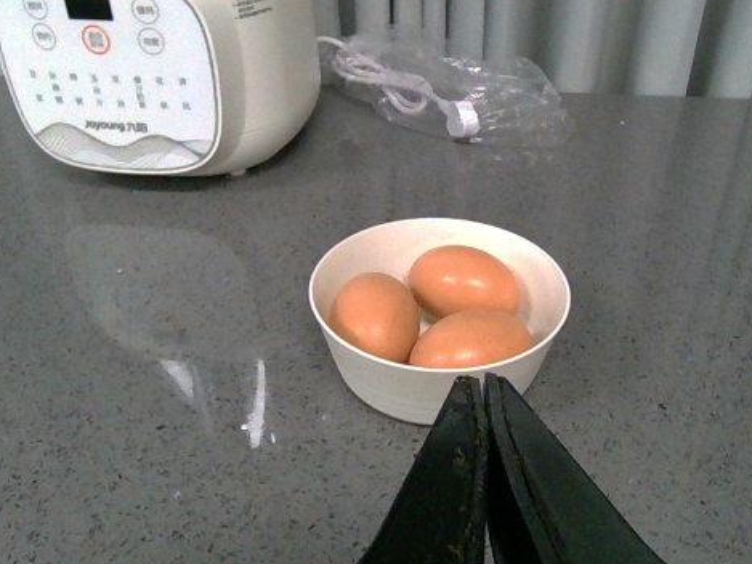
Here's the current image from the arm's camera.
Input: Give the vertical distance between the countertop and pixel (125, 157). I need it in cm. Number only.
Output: 3.4
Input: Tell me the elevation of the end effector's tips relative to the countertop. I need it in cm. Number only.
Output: 14.3
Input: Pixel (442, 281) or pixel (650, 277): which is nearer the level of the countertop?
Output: pixel (650, 277)
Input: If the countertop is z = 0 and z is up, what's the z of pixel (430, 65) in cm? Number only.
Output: 5.1
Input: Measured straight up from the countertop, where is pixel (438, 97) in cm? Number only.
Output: 2.9
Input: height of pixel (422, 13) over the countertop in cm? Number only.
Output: 7.7
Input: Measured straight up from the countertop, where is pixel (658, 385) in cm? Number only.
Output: 0.0
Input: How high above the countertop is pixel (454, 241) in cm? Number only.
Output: 4.0
